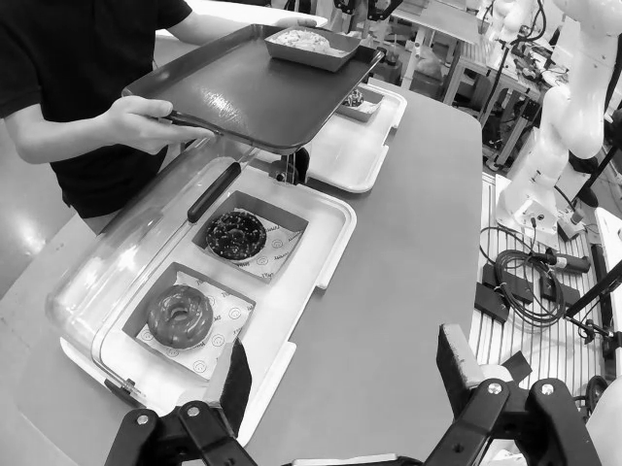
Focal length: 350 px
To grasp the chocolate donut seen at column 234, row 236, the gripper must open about 9.2 centimeters.
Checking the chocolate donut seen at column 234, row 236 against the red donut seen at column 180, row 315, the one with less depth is the red donut.
